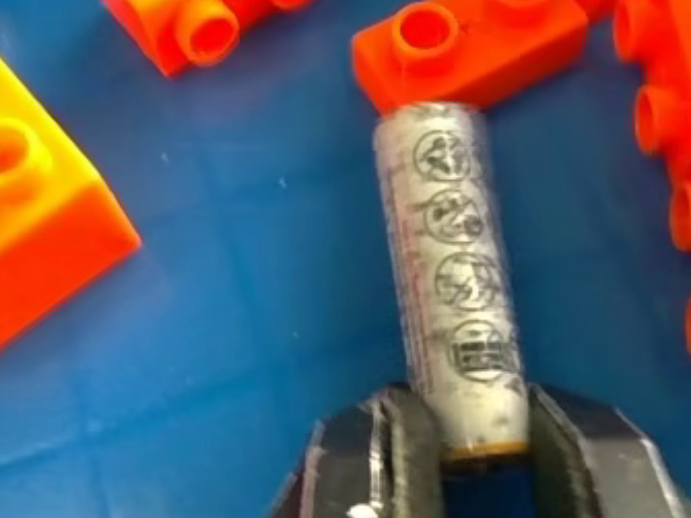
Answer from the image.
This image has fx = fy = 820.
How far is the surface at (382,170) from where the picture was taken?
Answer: about 10.4 cm
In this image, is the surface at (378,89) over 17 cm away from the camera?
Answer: no
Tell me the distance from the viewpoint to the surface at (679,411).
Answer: about 9.8 cm
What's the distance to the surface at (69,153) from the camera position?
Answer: about 9.9 cm
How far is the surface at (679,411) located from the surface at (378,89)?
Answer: about 5.9 cm
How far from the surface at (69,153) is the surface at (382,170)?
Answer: about 3.8 cm
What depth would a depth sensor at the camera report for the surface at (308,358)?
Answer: about 10.6 cm
